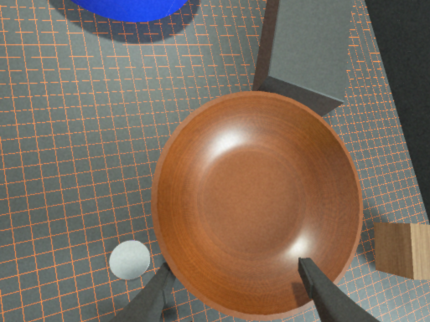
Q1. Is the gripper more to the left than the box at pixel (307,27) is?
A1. Yes

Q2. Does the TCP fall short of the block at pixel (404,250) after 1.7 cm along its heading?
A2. Yes

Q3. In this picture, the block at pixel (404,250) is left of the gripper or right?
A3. right

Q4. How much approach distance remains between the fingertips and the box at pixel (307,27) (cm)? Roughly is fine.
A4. 8

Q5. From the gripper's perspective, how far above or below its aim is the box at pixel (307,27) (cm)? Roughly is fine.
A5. 14 up

